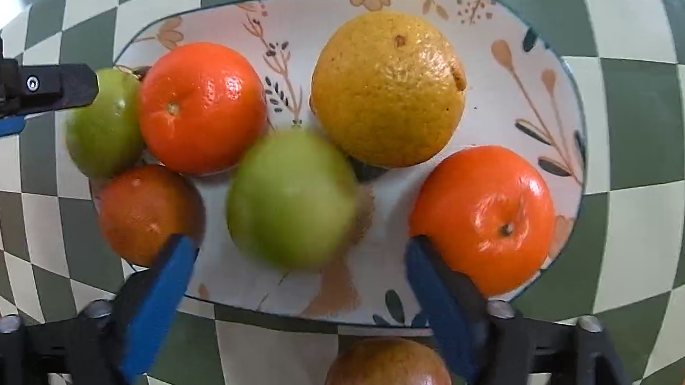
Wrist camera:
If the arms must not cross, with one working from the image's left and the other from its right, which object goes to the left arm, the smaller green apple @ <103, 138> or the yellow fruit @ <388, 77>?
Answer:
the smaller green apple
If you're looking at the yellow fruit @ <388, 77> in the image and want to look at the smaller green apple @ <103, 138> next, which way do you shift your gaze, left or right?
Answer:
left
